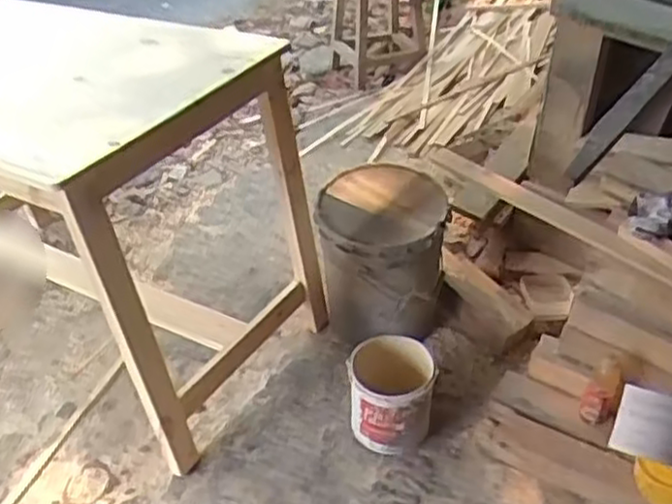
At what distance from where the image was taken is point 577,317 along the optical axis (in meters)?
1.564

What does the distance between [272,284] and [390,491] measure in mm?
707

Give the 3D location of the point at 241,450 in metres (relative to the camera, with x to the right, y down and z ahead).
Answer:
(-0.207, 0.439, 1.666)

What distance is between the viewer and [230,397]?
179.5 cm

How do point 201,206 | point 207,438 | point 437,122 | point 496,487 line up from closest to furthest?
1. point 496,487
2. point 207,438
3. point 201,206
4. point 437,122

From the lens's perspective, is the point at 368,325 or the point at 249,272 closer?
the point at 368,325

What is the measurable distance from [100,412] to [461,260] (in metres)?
0.978

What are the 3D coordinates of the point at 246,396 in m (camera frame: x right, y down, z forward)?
(-0.212, 0.346, 1.797)

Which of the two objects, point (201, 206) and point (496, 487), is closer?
point (496, 487)

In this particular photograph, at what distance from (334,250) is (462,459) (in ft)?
1.766

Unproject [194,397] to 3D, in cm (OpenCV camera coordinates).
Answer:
(-33.6, 34.7, 179.8)

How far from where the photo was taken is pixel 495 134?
2315 mm

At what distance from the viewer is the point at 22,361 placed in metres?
2.025

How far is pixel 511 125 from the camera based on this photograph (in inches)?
93.04

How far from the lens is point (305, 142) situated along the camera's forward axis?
2.876 m

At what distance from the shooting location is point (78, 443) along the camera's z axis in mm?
1749

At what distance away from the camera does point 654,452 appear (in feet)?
4.142

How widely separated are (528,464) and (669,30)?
101.4 cm

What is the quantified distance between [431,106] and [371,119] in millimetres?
252

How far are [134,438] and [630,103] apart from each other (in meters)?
1.272

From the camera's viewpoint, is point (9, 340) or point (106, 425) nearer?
point (106, 425)

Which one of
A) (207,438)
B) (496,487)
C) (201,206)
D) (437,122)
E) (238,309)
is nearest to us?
(496,487)

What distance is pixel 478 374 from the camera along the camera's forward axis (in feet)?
5.981
